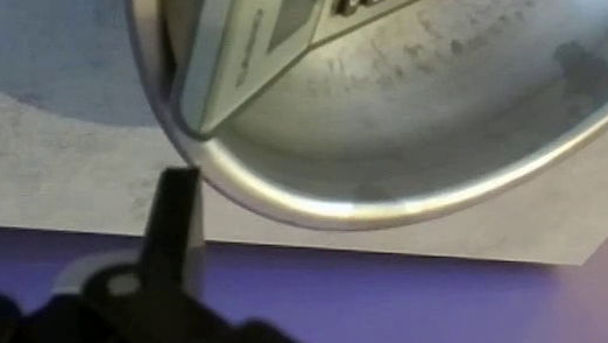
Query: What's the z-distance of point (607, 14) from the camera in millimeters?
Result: In camera coordinates, point (607, 14) has a depth of 243 millimetres.
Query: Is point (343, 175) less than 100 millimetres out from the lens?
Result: No.
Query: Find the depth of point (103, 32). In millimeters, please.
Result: Seen from the camera, point (103, 32) lies at a depth of 236 millimetres.
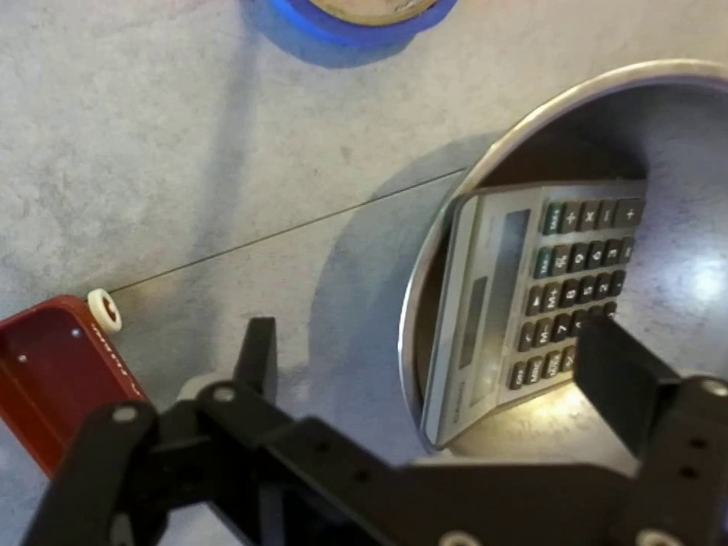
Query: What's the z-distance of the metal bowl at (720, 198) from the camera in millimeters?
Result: In camera coordinates, the metal bowl at (720, 198) has a depth of 272 millimetres.
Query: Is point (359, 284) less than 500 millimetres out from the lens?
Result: Yes.
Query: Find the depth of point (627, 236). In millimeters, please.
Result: Seen from the camera, point (627, 236) lies at a depth of 279 millimetres.
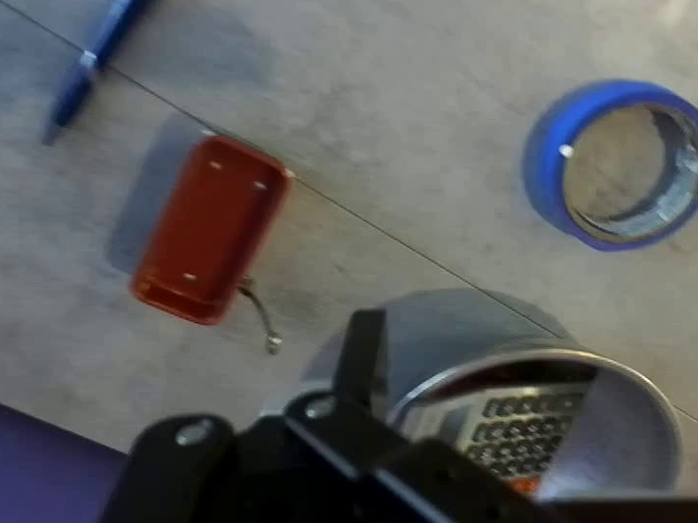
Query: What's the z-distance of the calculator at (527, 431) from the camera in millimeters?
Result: In camera coordinates, the calculator at (527, 431) has a depth of 436 millimetres.
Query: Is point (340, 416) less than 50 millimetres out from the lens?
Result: No.
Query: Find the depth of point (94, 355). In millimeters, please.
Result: Seen from the camera, point (94, 355) lies at a depth of 454 millimetres.
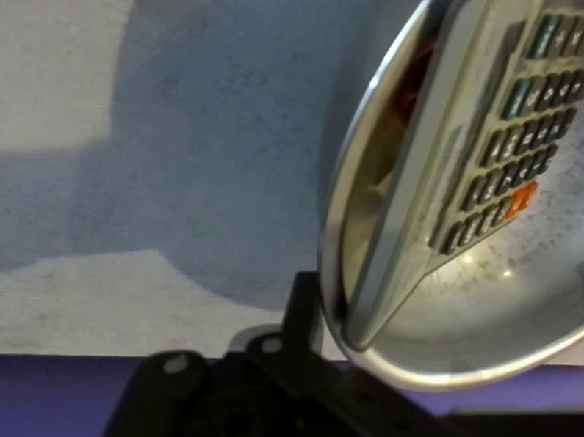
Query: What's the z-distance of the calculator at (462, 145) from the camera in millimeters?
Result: In camera coordinates, the calculator at (462, 145) has a depth of 129 millimetres.
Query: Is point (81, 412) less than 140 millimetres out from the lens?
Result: No.
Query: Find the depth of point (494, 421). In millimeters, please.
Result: Seen from the camera, point (494, 421) lies at a depth of 90 millimetres.
